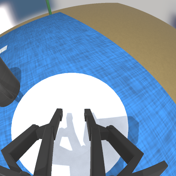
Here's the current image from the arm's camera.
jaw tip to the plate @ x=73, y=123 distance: 4.1 cm
